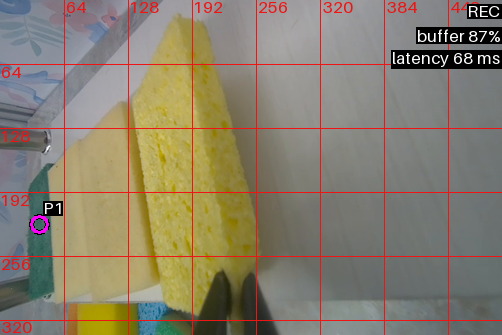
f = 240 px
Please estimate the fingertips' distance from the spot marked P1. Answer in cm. 24.7 cm.
